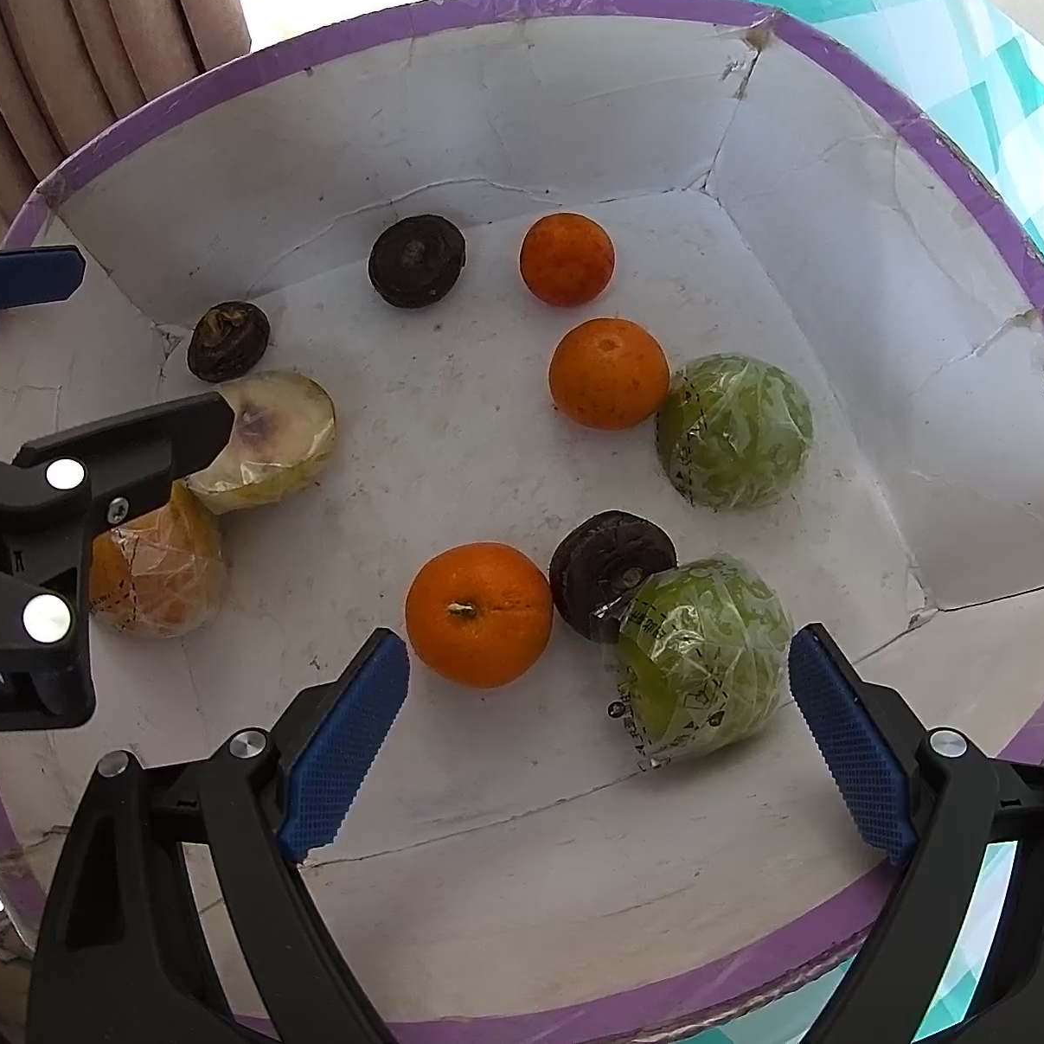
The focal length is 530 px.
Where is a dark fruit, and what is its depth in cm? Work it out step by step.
Pixel: (611, 560)
Edge pixels: (564, 621), (646, 519)
Size in the image = √((646 - 564)² + (621 - 519)²) = 131 px
Real size ≈ 4.0 cm
Depth = focal length · real size / size in the image = 530 · 4.0 / 131 = 16.2 cm
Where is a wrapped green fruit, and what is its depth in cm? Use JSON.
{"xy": [701, 656], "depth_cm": 13.5}
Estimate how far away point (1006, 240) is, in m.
0.124
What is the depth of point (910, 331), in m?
0.177
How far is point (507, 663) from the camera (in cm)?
14.5
